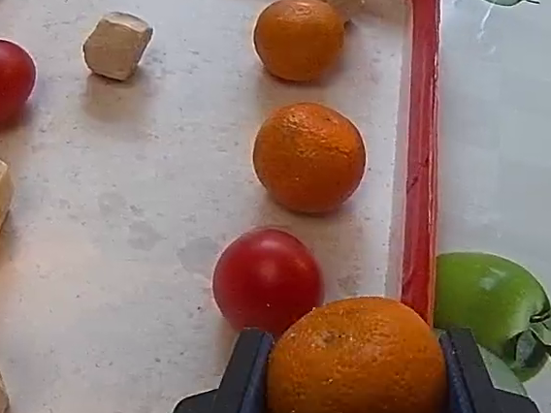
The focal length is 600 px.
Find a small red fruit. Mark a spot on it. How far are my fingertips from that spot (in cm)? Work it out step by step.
Where the fingertips would meet: pixel (351, 346), depth ≈ 13.1 cm
Small red fruit: pixel (267, 279), depth ≈ 15.2 cm
Forward = object depth - fingertip depth = 15.2 - 13.1 = 2.1 cm
Right of the fingertips ≈ -2.2 cm
Down from the fingertips ≈ -1.2 cm
Straight-line distance = √(forward² + right² + down²) = √(2.1² + (-2.2)² + (-1.2)²) = 3.3 cm
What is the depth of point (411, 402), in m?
0.101
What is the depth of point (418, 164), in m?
0.203
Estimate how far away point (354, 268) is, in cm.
19.2
